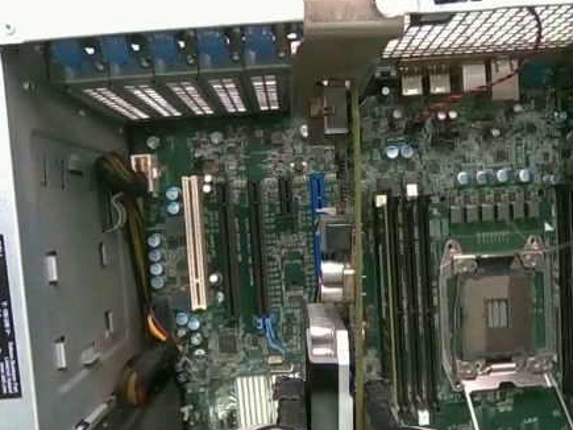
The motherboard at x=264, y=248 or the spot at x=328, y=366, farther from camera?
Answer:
the motherboard at x=264, y=248
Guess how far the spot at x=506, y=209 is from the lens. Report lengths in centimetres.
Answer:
34.0 cm
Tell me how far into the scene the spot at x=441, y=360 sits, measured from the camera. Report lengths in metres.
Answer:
0.342 m
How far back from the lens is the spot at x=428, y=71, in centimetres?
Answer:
32.5 cm
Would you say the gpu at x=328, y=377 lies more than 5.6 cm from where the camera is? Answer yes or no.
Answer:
yes
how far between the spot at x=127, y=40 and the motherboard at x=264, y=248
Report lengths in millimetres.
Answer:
162 mm
